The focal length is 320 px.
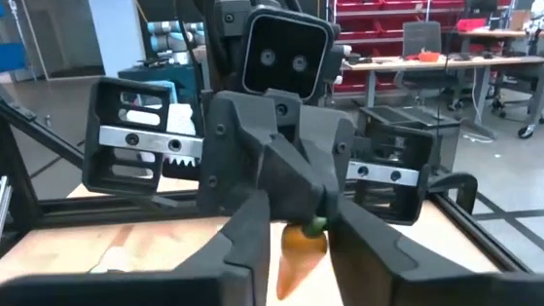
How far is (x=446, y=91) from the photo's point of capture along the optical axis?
11.743 feet

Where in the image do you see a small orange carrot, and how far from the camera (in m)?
(299, 262), 0.102 m

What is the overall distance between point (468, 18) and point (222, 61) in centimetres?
435.3

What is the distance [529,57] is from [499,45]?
576 millimetres

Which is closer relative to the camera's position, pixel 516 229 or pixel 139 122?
pixel 139 122

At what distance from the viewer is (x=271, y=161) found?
11.3cm

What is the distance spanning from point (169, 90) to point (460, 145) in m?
3.26

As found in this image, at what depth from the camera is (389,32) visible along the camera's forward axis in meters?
3.58

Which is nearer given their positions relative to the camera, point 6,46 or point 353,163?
point 353,163

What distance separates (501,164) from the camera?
2516 mm

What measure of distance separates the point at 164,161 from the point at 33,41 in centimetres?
539.4

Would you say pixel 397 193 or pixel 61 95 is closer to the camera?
pixel 397 193

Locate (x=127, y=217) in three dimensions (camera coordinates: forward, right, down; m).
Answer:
(0.556, -0.254, 0.114)

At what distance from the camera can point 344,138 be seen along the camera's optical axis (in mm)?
155

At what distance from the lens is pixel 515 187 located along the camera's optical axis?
2172 mm

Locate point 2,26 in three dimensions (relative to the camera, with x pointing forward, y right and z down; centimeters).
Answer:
(364.7, -313.0, -146.3)

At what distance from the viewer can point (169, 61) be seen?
2.47 m

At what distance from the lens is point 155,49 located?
2.50m
